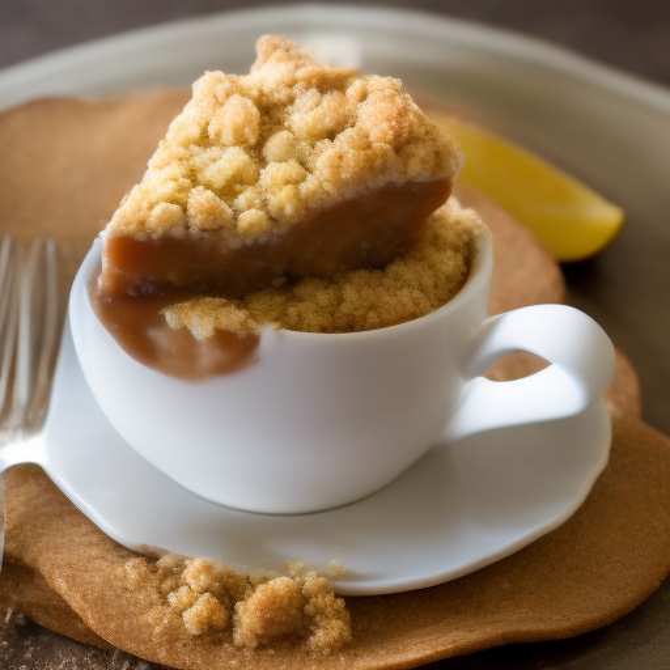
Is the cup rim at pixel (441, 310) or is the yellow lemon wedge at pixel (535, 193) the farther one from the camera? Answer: The yellow lemon wedge is the farther one.
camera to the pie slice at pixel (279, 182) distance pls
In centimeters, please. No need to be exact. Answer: Looks like 29 cm.
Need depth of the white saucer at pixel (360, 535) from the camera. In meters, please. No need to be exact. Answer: Maybe 0.31 m.
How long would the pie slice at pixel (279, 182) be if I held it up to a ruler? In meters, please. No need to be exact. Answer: It's about 0.07 m long.
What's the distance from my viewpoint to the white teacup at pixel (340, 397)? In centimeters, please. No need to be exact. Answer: 29 cm or so.
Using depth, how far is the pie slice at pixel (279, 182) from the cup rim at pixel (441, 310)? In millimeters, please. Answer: Straight line: 43 mm.
